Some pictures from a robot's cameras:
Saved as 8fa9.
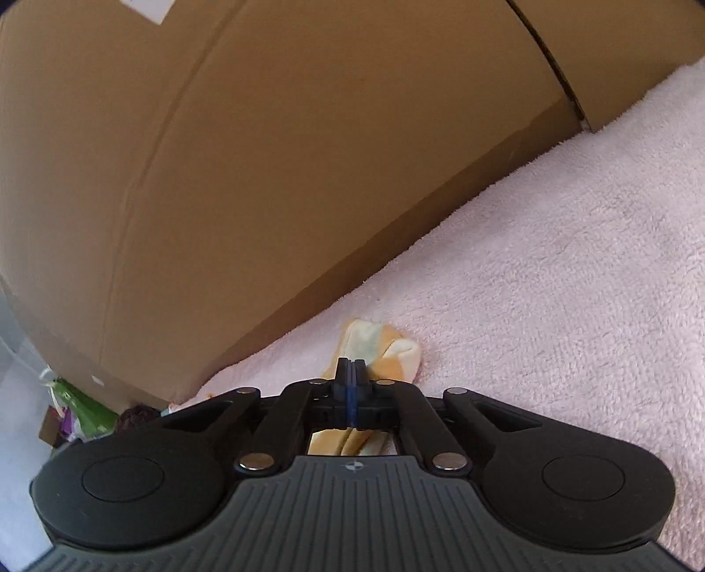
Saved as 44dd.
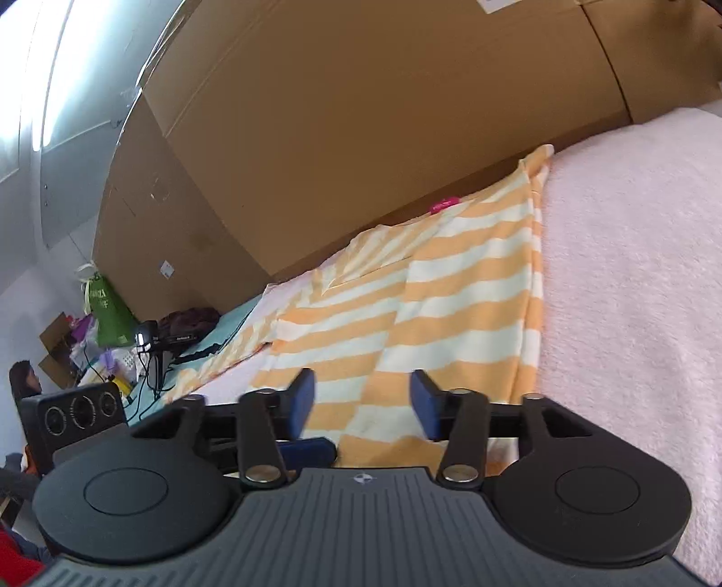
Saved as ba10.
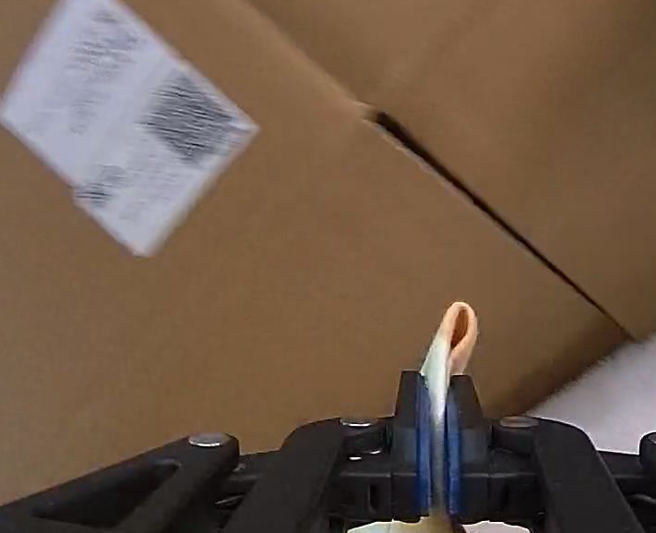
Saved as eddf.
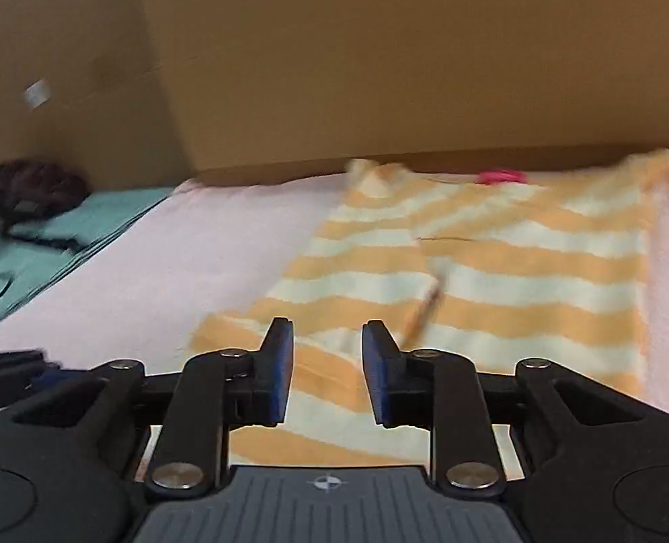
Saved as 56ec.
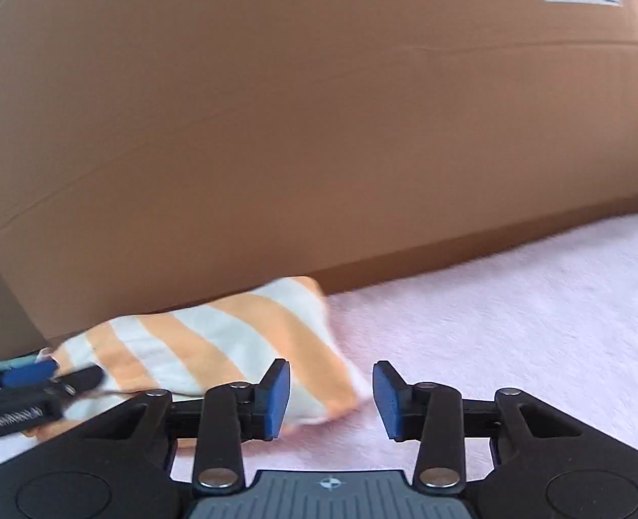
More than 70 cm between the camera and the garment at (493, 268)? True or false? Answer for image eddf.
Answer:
False.
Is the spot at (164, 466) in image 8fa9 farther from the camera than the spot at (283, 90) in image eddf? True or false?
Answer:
False.
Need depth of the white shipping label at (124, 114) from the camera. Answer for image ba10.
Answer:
28.7 cm.
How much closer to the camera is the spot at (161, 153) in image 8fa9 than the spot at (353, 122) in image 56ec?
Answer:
10.4 cm.
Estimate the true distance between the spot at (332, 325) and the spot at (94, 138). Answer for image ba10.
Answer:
14.4 cm.
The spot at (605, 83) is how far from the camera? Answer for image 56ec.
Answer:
22.4 cm.
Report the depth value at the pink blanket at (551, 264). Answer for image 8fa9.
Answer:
11.9 cm.
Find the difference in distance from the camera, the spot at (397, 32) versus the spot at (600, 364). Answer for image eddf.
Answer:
19.7 cm.
